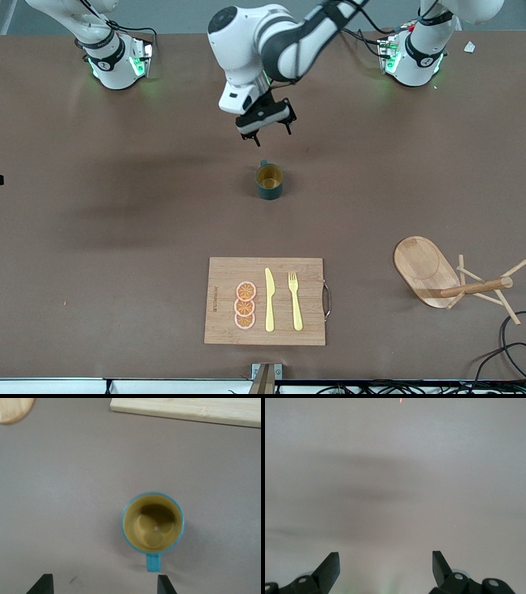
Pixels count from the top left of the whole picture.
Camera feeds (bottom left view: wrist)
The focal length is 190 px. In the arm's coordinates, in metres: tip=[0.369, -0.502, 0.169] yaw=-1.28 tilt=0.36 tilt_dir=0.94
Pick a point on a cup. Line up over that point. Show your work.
Cup: at (153, 523)
Going straight down, the gripper lands at: (134, 569)
Error right in the picture: about 0.040 m
Error up in the picture: about 0.079 m
Picture right, in the arm's axes = (cos(yaw), sin(yaw)) = (cos(-1.28), sin(-1.28)) = (0.287, -0.958)
Picture up, in the arm's axes = (-sin(yaw), cos(yaw)) = (0.958, 0.287)
Move = error right * picture right + error up * picture up = 0.040 * (0.287, -0.958) + 0.079 * (0.958, 0.287) = (0.087, -0.016) m
Target = tip + move = (0.369, -0.502) + (0.087, -0.016) = (0.456, -0.518) m
Distance to move = sqrt(0.087^2 + (-0.016)^2) = 0.088 m
Lined up already (within 0.02 m)? 0.088 >= 0.02, so no
